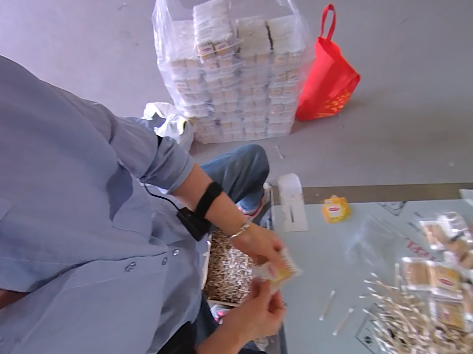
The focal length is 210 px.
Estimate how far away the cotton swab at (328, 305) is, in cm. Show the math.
Edge pixels: (334, 290), (320, 320)
Real size ≈ 7.9 cm
Size in pixels = √((334 - 320)² + (320 - 290)²) = 33 px
Depth = focal length · real size / size in pixels = 210 · 7.9 / 33 = 50.3 cm
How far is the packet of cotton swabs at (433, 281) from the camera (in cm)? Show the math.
Edge pixels: (396, 270), (461, 283)
Real size ≈ 15.6 cm
Size in pixels = √((461 - 396)² + (283 - 270)²) = 66 px
Depth = focal length · real size / size in pixels = 210 · 15.6 / 66 = 49.6 cm
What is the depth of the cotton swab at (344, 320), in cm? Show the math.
Edge pixels: (353, 308), (334, 335)
Real size ≈ 7.6 cm
Size in pixels = √((353 - 334)² + (335 - 308)²) = 33 px
Depth = focal length · real size / size in pixels = 210 · 7.6 / 33 = 48.4 cm
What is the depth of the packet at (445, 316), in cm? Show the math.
Edge pixels: (430, 314), (463, 314)
Real size ≈ 7.5 cm
Size in pixels = 463 - 430 = 33 px
Depth = focal length · real size / size in pixels = 210 · 7.5 / 33 = 47.7 cm
